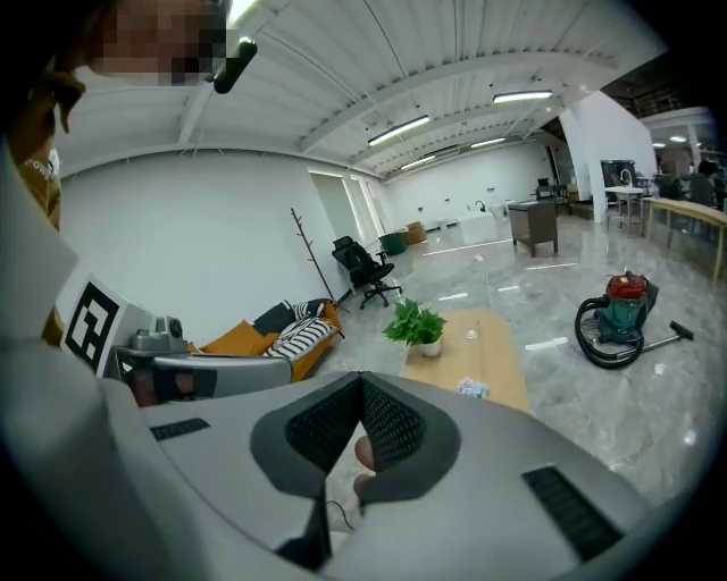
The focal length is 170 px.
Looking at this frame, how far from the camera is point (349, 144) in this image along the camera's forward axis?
10.017 ft

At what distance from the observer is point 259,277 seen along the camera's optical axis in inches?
73.10

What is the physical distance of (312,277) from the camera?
8.477ft

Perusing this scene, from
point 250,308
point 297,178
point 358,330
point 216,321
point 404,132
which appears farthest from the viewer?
point 404,132

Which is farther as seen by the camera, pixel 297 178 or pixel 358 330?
pixel 297 178

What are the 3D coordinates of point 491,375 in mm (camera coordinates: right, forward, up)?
(506, 538, -341)

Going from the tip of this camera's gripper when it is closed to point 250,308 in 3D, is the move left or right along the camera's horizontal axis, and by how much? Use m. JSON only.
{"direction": "left", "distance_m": 1.227}

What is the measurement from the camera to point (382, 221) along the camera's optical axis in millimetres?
5234

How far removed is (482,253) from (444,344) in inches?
110.73

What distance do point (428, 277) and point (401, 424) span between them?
2876 millimetres

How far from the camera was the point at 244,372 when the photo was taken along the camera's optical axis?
0.103 metres

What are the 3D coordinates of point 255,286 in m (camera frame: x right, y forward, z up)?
(-1.230, 1.792, 0.019)

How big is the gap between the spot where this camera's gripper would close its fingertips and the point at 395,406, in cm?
4.0

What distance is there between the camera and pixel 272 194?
2111mm

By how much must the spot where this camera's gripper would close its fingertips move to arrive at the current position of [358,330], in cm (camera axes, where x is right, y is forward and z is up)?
(-3.8, 195.8, -46.9)

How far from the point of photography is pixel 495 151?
3.776 metres

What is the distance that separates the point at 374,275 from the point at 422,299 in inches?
28.17

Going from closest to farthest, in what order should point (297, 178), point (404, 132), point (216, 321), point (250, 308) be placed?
point (216, 321) < point (250, 308) < point (297, 178) < point (404, 132)

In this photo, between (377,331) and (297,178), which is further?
(297,178)

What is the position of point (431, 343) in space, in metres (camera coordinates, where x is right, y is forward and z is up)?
(0.304, 0.709, -0.244)

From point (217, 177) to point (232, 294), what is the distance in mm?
1402

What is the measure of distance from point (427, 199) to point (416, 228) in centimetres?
119.8

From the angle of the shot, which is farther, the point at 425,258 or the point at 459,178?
the point at 459,178

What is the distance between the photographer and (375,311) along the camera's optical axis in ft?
7.683

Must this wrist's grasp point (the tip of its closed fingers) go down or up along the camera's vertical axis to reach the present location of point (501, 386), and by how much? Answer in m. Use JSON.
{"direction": "down", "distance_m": 0.309}

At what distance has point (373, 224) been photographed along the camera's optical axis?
4990 millimetres

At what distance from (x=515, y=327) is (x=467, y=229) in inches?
116.12
